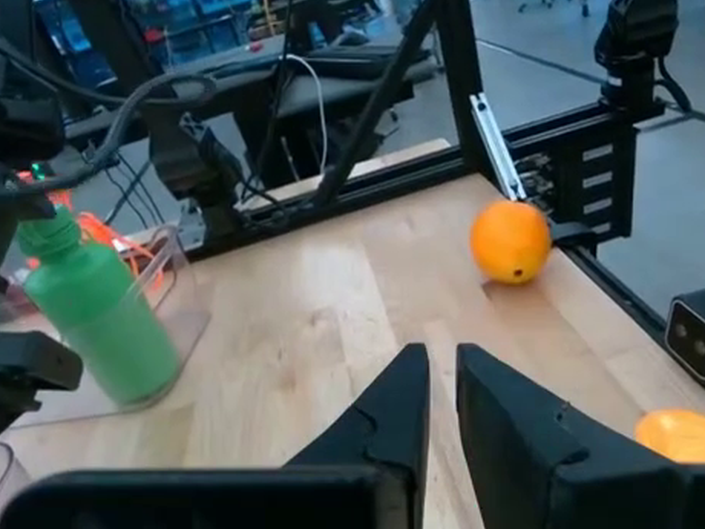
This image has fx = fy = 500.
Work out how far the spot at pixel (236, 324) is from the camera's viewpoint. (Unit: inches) 22.0 inches, roughly.
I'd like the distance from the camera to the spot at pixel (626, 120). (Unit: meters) Estimated at 0.713 meters.
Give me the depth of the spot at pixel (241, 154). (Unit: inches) I'd say 43.5 inches.
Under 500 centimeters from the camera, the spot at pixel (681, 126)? Yes.
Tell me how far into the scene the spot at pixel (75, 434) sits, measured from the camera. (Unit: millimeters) Around 475 millimeters.
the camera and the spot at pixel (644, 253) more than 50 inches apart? Yes.
